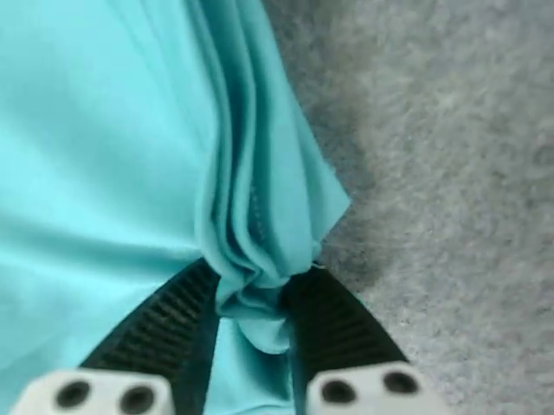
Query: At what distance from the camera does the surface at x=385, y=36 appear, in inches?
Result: 3.4 inches
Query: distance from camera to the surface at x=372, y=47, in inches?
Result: 3.4 inches
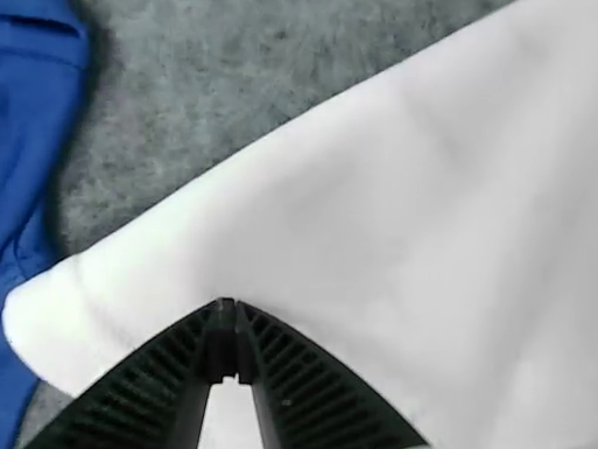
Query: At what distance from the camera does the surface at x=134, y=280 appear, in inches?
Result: 4.4 inches
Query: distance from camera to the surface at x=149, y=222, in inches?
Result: 4.4 inches
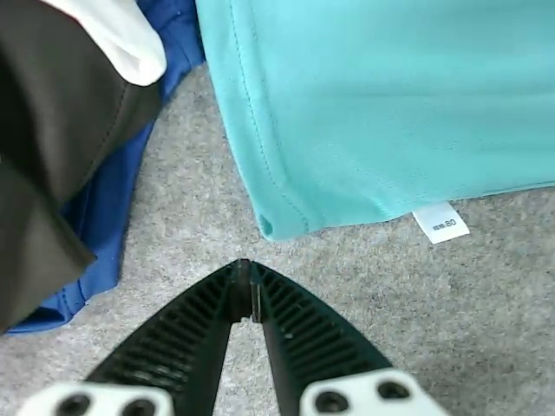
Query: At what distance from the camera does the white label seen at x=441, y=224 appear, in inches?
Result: 6.8 inches
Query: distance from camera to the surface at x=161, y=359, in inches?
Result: 3.4 inches
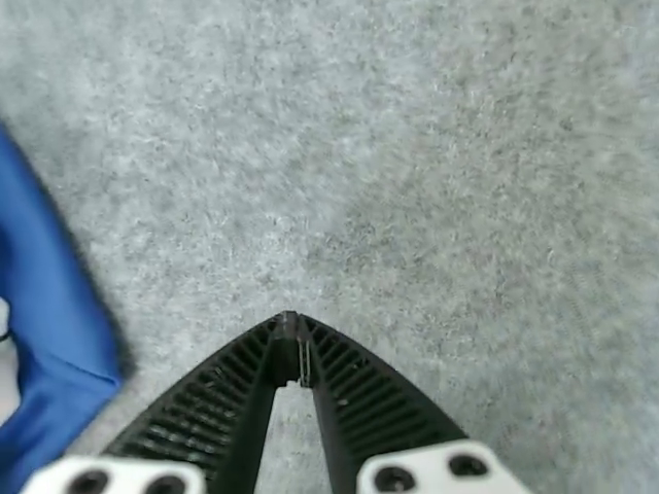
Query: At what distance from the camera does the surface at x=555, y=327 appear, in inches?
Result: 6.2 inches
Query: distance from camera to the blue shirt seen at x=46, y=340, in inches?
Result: 5.6 inches
